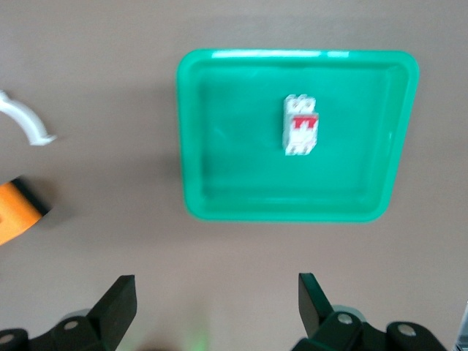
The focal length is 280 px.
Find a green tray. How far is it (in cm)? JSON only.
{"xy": [219, 198], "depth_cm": 48.7}
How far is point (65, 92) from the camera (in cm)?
42.6
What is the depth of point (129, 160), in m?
0.47
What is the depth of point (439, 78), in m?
0.41
